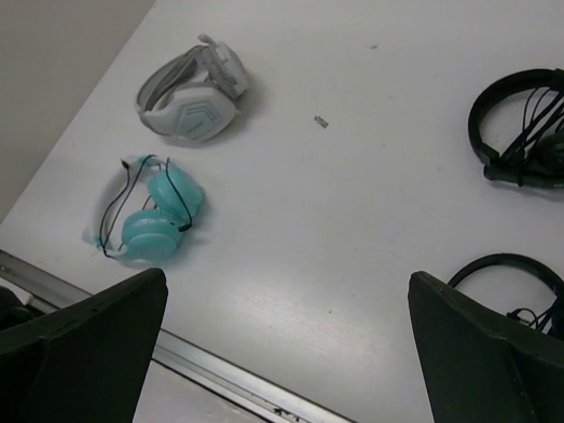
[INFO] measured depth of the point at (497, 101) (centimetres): 57.3
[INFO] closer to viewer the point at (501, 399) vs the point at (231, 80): point at (501, 399)
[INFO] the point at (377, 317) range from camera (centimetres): 50.8
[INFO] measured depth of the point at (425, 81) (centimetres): 64.7
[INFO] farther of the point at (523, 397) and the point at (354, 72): point at (354, 72)
